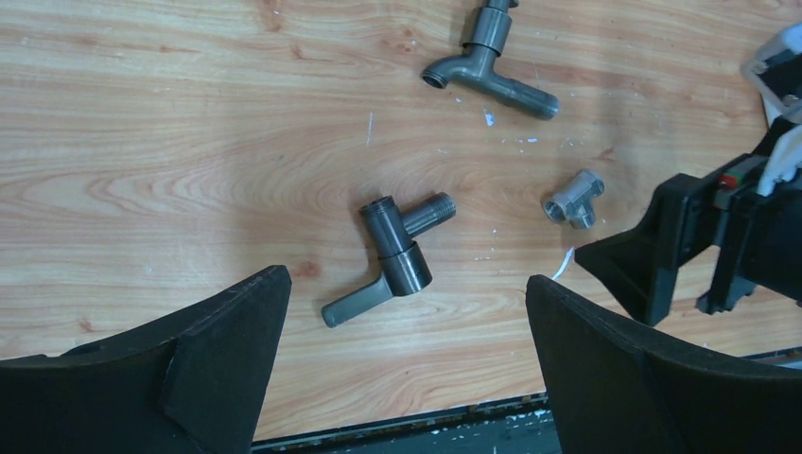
Best lateral move for the gripper to line up with the small tee fitting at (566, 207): right.
In the image, the sideways direction away from the faucet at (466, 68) for the gripper is left.
The answer for where the faucet is vertically in the image relative to the small tee fitting is up.
